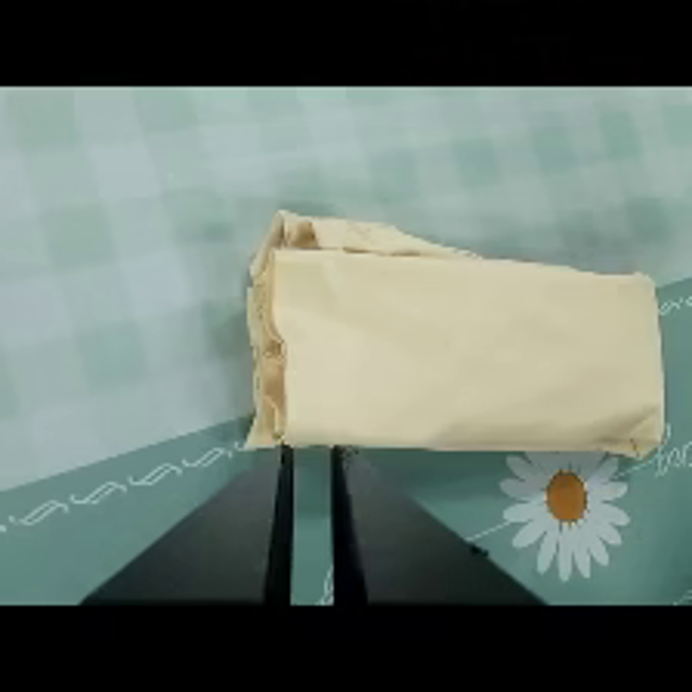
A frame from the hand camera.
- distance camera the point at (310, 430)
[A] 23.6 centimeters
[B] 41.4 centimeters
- B
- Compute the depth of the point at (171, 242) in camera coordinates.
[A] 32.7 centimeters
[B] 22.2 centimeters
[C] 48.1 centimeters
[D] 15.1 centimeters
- C
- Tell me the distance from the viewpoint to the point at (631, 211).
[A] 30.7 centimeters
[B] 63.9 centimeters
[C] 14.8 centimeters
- B
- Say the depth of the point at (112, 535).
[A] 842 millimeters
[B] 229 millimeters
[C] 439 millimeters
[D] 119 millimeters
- C
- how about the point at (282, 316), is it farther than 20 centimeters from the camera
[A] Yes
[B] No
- A
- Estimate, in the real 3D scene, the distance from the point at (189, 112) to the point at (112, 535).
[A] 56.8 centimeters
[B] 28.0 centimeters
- B
